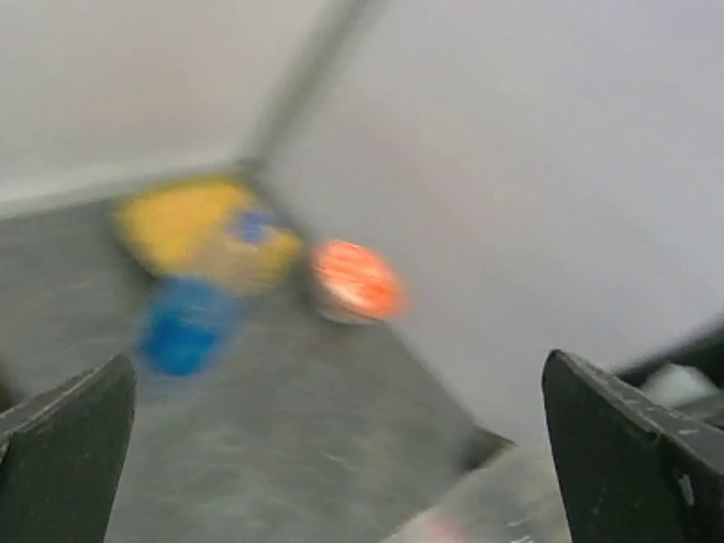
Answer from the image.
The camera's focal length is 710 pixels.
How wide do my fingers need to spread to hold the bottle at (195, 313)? roughly 0.058 m
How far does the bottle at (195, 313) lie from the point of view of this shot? roughly 0.582 m
